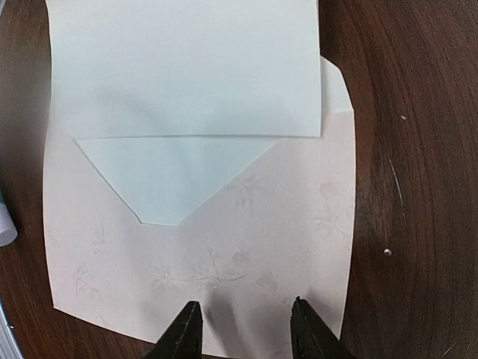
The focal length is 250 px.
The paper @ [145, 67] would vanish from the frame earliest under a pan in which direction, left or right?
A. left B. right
B. right
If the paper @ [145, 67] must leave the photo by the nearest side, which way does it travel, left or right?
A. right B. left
B. left
